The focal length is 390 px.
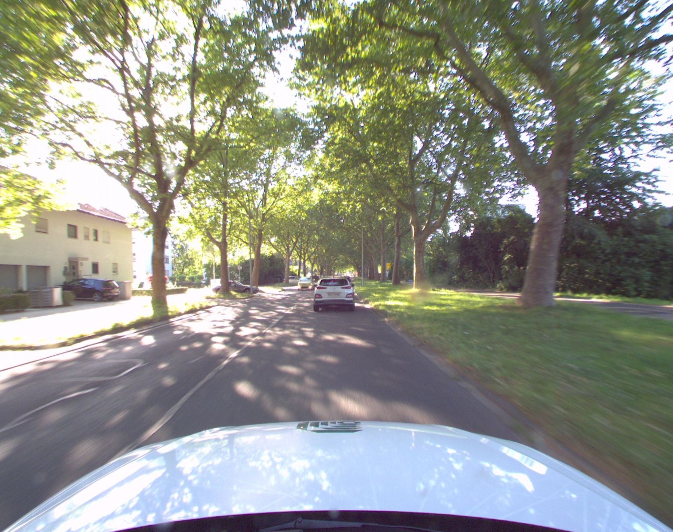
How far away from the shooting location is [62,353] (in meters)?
7.95

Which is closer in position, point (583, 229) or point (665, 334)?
point (665, 334)

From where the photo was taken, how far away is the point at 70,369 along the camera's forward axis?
6473mm

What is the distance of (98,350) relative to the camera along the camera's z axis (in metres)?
8.06

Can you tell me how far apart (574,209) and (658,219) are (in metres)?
5.17

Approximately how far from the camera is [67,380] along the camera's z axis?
19.0 feet

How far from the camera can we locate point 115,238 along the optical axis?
35235 millimetres

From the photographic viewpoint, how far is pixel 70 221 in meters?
28.8

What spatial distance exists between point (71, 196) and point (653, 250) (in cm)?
2846

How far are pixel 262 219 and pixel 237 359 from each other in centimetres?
3520

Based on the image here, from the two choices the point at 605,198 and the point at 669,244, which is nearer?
the point at 669,244

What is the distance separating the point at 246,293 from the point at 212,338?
21.1 metres

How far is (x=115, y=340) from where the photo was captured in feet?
31.2

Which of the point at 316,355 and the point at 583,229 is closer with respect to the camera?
the point at 316,355

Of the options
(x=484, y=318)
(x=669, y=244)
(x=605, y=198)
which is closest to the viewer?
(x=484, y=318)

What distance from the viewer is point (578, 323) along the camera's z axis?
8664mm

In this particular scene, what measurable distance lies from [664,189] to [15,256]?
126ft

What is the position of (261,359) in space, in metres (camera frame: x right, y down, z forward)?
(-1.39, 1.69, 7.04)

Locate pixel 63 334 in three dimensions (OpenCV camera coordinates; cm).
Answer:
(-662, 164, 917)

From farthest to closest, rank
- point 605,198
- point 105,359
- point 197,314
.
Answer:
point 605,198, point 197,314, point 105,359

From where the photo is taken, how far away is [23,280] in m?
23.9

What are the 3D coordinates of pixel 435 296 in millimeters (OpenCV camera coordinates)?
(5050, 1565, 20312)

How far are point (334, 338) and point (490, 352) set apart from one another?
397cm
